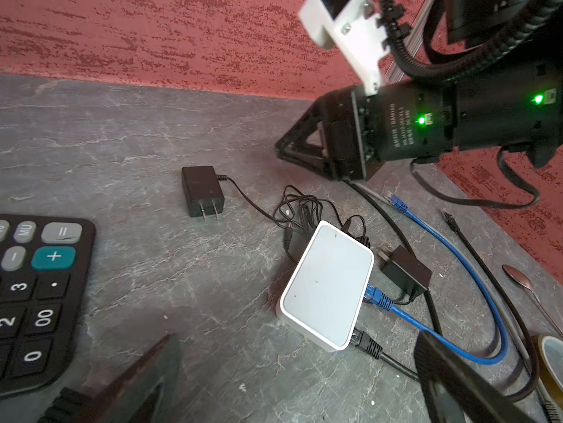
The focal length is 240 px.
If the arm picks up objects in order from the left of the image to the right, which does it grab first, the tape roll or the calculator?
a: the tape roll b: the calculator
b: the calculator
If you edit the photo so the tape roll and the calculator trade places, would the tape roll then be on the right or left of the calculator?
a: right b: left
b: left
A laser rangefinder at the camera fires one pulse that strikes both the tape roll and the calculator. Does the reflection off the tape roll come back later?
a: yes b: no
a: yes
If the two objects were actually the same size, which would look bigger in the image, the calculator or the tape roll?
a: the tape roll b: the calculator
b: the calculator
